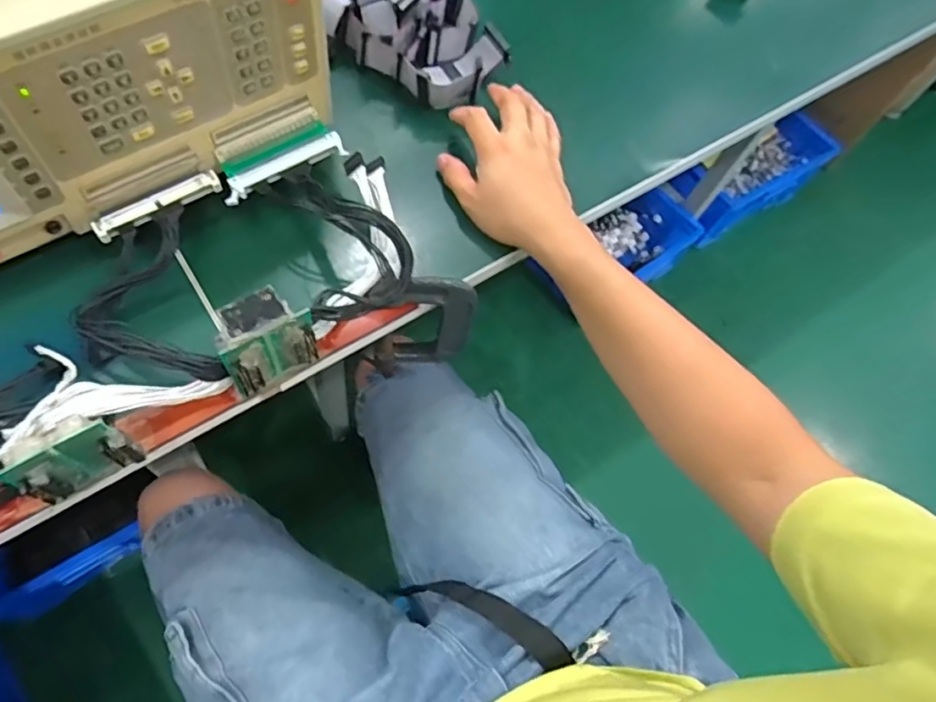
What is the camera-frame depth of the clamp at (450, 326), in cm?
52.2
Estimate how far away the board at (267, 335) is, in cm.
41.1
